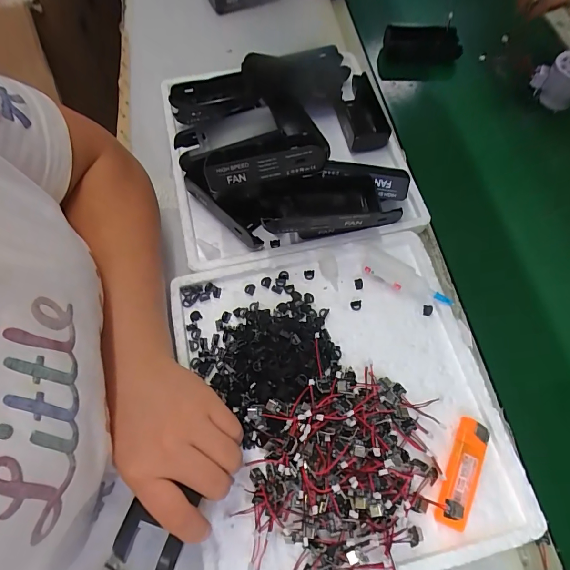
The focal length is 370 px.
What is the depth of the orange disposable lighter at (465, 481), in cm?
29.2
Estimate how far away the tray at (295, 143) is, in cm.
39.0
